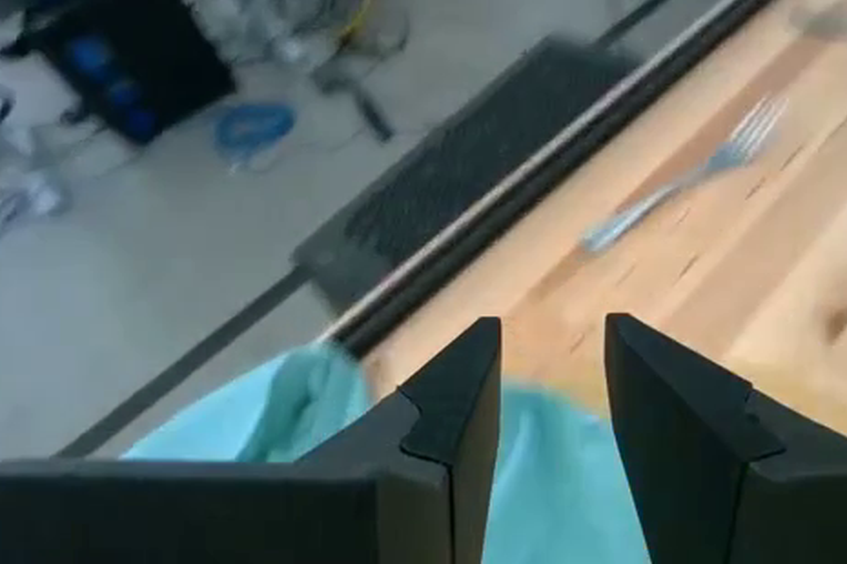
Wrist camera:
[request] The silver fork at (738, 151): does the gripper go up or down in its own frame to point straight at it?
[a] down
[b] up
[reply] [a]
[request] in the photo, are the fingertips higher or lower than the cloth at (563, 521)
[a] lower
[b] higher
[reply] [b]
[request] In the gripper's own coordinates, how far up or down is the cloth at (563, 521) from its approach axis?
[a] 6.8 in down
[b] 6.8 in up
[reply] [a]
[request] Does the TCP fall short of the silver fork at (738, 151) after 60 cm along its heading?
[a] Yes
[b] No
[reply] [b]
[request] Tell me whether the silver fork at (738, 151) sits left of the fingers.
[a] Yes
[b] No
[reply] [b]
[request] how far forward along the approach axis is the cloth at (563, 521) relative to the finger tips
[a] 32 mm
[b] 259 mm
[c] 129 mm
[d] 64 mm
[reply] [c]
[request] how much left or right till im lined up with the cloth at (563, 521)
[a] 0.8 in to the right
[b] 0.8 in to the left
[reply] [a]
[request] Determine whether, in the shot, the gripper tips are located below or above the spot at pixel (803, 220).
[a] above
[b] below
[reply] [b]
